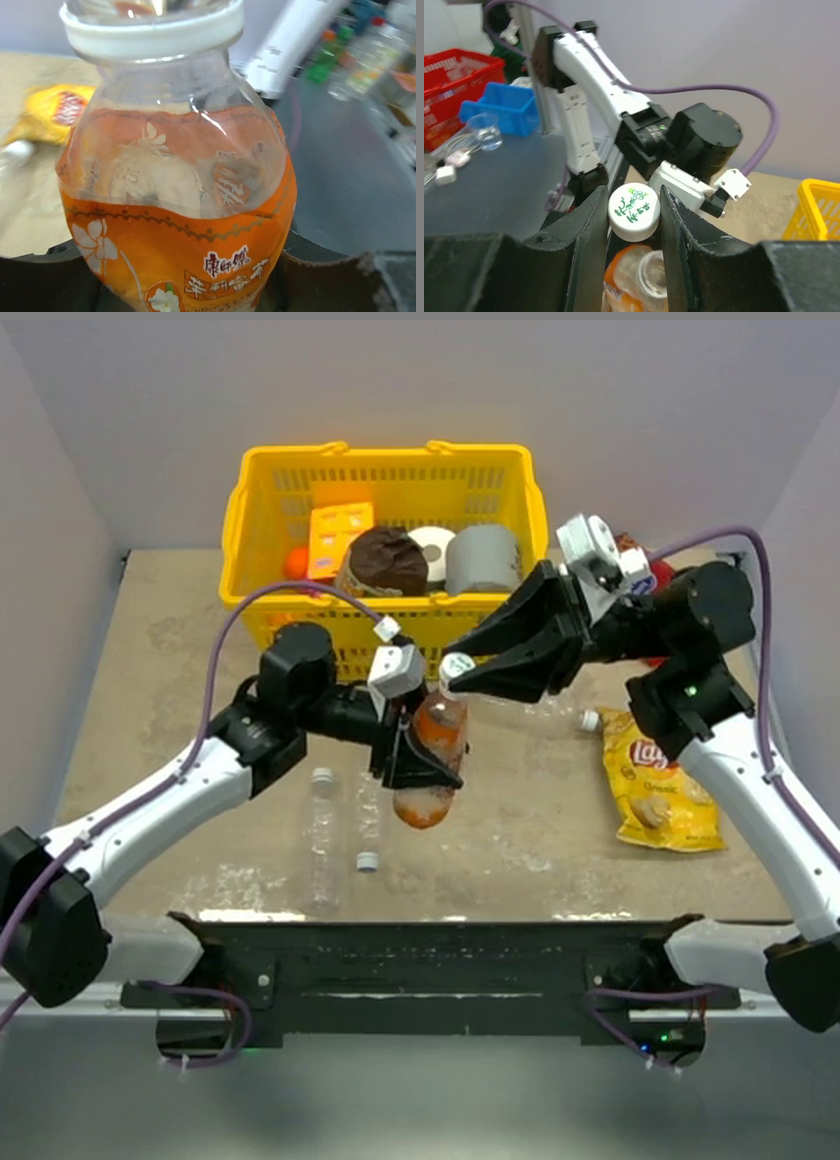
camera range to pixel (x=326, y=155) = 0.59 m
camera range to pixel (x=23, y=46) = 0.59 m
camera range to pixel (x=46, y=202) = 0.38 m
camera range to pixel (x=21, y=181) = 0.39 m
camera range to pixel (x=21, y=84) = 0.51 m
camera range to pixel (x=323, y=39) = 0.73 m
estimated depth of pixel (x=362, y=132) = 0.68 m
